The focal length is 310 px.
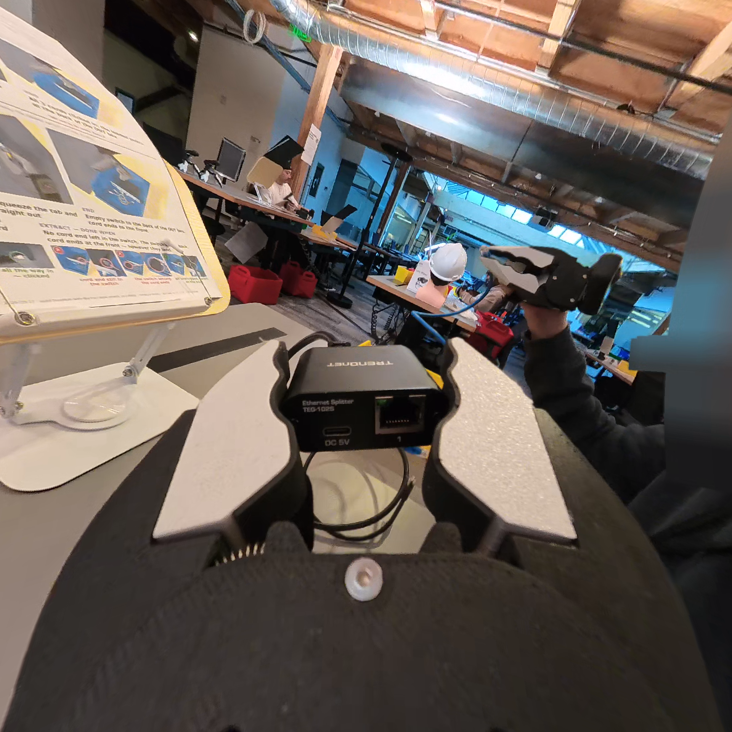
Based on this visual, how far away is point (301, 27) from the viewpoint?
3451 mm

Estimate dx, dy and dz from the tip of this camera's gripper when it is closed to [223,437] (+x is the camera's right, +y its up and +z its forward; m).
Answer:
(-0.037, -0.029, -0.063)

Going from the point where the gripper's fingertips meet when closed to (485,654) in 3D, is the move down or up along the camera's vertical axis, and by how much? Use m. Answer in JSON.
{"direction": "down", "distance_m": 0.049}

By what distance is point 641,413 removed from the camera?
231.2 centimetres

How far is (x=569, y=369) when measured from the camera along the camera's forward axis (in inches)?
20.92

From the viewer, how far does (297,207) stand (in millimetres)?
3151

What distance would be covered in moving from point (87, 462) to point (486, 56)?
14.954 feet

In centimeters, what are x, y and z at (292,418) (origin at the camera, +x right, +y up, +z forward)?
(-2.4, -1.7, 10.0)

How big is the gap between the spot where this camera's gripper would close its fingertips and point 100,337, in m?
0.623

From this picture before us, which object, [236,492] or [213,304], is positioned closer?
[236,492]

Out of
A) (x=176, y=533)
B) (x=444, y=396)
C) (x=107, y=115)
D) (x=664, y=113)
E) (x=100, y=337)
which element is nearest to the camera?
(x=176, y=533)

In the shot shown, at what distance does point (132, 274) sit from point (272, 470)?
1.305 feet

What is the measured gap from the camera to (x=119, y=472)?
0.354 meters

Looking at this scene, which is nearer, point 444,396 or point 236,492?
point 236,492

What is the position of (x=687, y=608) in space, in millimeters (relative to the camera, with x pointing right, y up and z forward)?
(260, -196, 248)

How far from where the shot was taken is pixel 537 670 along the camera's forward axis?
40 mm

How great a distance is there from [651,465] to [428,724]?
0.598m

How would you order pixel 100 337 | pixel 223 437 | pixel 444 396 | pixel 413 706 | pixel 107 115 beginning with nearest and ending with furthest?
pixel 413 706 < pixel 223 437 < pixel 444 396 < pixel 107 115 < pixel 100 337

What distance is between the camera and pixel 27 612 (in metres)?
0.235

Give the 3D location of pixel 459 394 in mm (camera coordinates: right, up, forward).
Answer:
(28, -9, 94)

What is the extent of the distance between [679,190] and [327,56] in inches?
170.02

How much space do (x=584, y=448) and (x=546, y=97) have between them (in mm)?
3910

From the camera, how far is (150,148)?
16.83 inches

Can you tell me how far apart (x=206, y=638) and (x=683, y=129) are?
14.834ft

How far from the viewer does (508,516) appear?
0.201 ft

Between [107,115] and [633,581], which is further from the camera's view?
[107,115]

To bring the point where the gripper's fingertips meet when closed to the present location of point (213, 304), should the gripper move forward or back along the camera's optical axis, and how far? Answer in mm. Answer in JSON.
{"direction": "forward", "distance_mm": 313}
